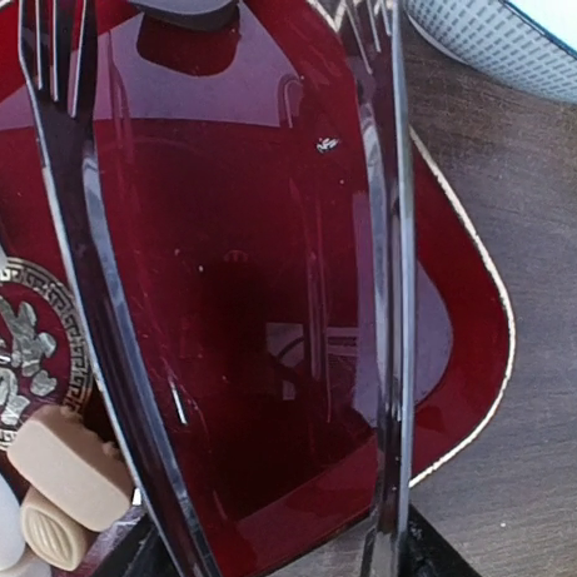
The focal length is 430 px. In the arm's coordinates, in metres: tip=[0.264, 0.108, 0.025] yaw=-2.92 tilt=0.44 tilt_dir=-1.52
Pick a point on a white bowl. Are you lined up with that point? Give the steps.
White bowl: pixel (491, 36)
Spot straight below the gripper: (277, 505)
Error right in the image: about 0.043 m
Error up in the image: about 0.106 m
Image right, in the arm's axes = (cos(yaw), sin(yaw)) = (cos(-2.92), sin(-2.92)) = (-0.976, -0.220)
Image up, in the arm's axes = (-sin(yaw), cos(yaw)) = (0.220, -0.976)
Move = error right * image right + error up * image up = 0.043 * (-0.976, -0.220) + 0.106 * (0.220, -0.976) = (-0.019, -0.113) m
New position = tip + move = (0.264, 0.108) + (-0.019, -0.113) = (0.245, -0.005) m
Length of the move = sqrt((-0.019)^2 + (-0.113)^2) = 0.115 m
Lined up (within 0.02 m)? 0.115 >= 0.02, so no
